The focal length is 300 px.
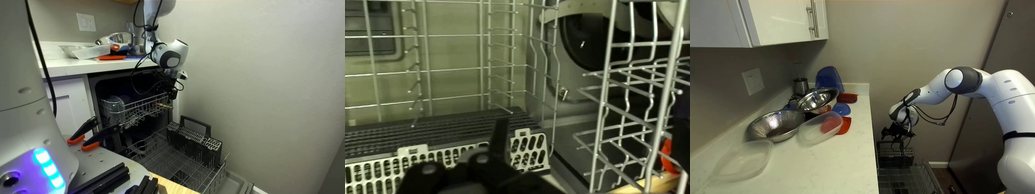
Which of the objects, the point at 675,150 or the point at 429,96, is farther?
the point at 429,96

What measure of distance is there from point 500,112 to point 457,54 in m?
0.155

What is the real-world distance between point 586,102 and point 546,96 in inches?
5.37

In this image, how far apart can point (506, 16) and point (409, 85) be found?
0.828 feet

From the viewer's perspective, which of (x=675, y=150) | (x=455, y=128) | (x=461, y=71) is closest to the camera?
(x=675, y=150)

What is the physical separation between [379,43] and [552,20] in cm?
36.5

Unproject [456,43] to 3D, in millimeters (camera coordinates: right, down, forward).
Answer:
(-128, -112, 645)

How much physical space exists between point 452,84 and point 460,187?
22.50 inches

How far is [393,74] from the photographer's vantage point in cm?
61.9

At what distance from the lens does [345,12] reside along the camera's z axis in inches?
21.93

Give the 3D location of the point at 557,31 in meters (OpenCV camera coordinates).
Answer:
(0.097, -0.158, 0.720)

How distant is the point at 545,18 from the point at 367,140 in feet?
1.421

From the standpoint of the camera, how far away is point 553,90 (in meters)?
0.758

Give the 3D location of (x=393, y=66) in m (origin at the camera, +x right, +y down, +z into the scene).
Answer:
(-0.244, -0.059, 0.616)

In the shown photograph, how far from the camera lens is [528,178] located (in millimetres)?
95

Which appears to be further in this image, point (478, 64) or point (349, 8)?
point (478, 64)

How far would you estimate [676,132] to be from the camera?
152 millimetres

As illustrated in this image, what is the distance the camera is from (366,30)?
0.577 meters

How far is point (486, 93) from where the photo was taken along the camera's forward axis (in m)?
0.694

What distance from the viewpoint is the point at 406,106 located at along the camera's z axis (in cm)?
64.5

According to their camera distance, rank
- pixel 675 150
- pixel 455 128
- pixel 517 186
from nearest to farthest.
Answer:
pixel 517 186 < pixel 675 150 < pixel 455 128

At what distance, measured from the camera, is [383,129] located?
54.3cm
